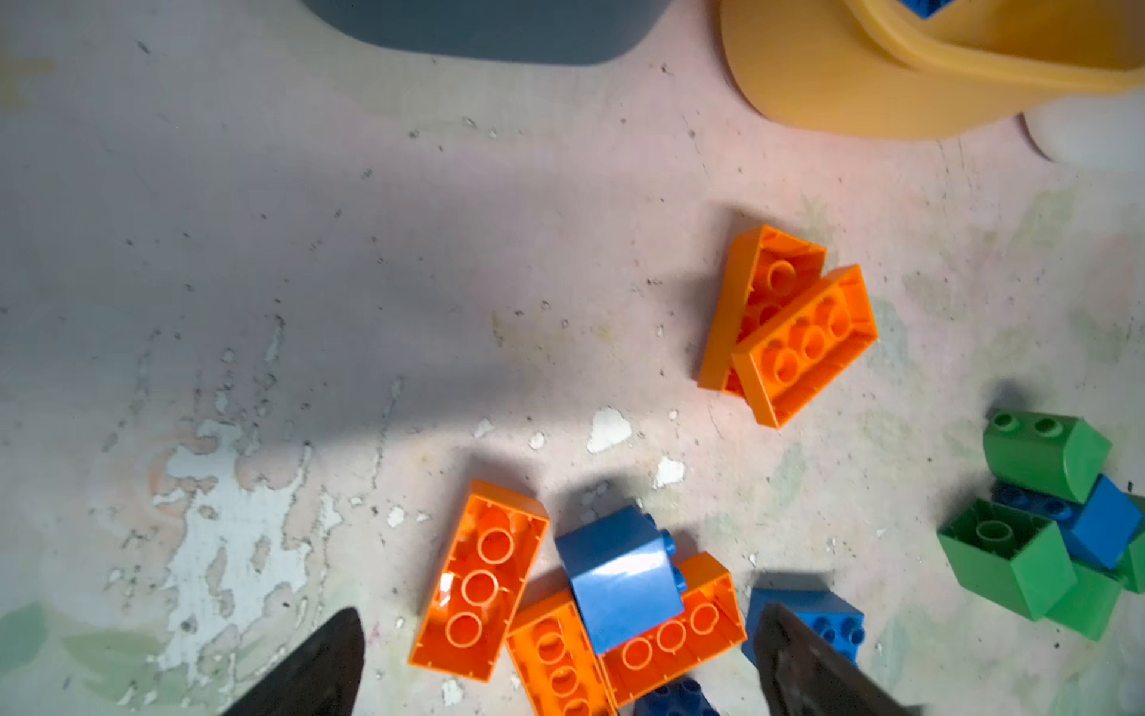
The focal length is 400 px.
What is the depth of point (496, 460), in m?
0.167
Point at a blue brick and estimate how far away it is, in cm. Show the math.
Pixel: (626, 580)
Edges: (574, 595), (670, 559)
Span in pixels = sqrt((670 - 574)^2 + (595 - 559)^2) = 103 px
Actual span ≈ 3.8 cm
Depth = focal length * actual span / span in pixels = 400 * 3.8 / 103 = 14.8 cm
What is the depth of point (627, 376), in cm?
17.5
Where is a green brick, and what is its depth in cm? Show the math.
Pixel: (1003, 545)
Edges: (988, 598), (1028, 513)
Span in pixels = sqrt((1028 - 988)^2 + (598 - 513)^2) = 94 px
Actual span ≈ 4.7 cm
Depth = focal length * actual span / span in pixels = 400 * 4.7 / 94 = 20.0 cm
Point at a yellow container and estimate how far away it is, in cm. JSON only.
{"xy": [856, 68], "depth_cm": 12.8}
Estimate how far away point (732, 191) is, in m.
0.177
